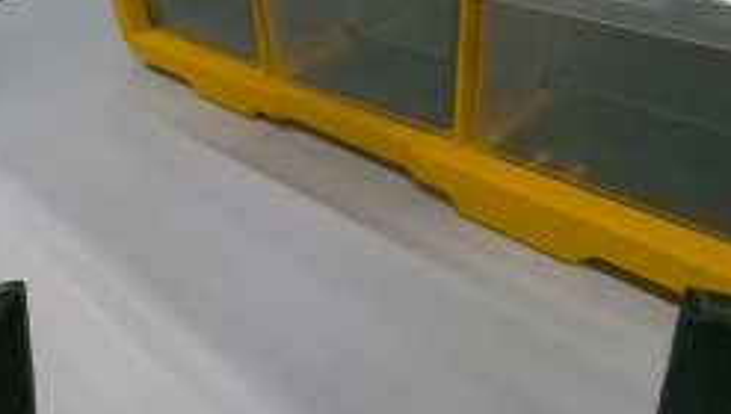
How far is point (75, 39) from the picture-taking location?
0.47 metres

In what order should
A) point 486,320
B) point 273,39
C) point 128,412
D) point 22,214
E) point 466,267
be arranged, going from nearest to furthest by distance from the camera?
point 128,412 → point 486,320 → point 466,267 → point 22,214 → point 273,39

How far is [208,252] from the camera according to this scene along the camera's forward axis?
0.27 meters

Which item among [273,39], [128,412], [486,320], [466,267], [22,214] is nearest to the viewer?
[128,412]

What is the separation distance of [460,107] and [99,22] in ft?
1.16

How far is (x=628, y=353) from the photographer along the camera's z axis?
0.22 m

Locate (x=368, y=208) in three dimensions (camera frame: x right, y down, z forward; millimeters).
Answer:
(0, 1, 284)

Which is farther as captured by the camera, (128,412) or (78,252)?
(78,252)

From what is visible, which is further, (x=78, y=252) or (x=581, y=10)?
(x=78, y=252)

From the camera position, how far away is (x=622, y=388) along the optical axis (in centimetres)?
20.4

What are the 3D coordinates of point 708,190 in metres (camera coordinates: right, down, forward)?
(0.107, -0.004, 0.218)

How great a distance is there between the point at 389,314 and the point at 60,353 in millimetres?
122

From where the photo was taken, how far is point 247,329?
22.9cm

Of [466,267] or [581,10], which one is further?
[466,267]

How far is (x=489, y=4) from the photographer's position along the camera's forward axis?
236 millimetres

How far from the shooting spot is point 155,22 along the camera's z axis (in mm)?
401

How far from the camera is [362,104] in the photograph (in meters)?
0.30

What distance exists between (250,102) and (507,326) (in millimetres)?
188

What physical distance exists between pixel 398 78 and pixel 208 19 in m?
0.14

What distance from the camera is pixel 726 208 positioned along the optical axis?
217 millimetres

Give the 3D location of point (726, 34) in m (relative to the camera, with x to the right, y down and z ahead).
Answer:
(0.094, -0.045, 0.187)

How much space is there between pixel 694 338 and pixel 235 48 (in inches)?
12.09

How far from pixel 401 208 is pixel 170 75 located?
0.20 metres
